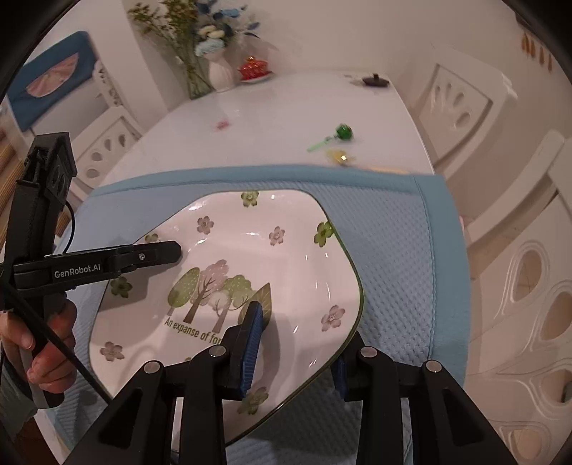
The distance between the lens and point (222, 166) is 29.9 cm.
Point (223, 283) and point (297, 72) sit about 80.3 cm from each other.
Of point (297, 72) and point (350, 376), the shallower in depth is point (350, 376).
Of the pair point (283, 325) and point (223, 283), the one farther out is point (223, 283).
Relative to the camera, point (221, 355) sits at a depth of 7.4 cm.
The Euclidean distance from point (283, 325) to point (350, 376) measures 5.6 cm.
Relative to the camera, point (124, 246) sits at a depth of 13.1 cm.
